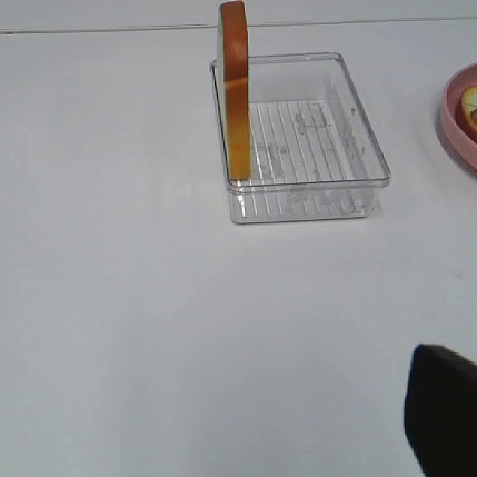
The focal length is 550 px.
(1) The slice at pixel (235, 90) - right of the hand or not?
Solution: Yes
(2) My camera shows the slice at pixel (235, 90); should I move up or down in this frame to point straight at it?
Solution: Up
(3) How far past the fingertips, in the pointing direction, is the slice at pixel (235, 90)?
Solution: 35.6 cm
